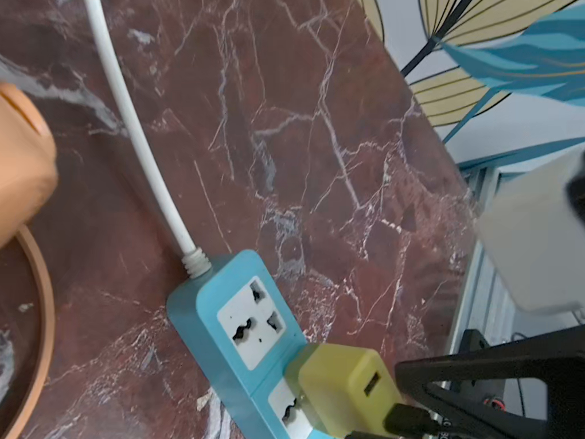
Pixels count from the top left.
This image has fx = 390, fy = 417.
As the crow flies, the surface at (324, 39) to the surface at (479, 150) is 28 centimetres.
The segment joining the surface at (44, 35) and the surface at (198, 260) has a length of 13 centimetres.
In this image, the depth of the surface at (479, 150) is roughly 54 centimetres.
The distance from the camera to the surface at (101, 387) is 16 centimetres.
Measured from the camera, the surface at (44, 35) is 18 centimetres away.
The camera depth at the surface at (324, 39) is 35 centimetres.
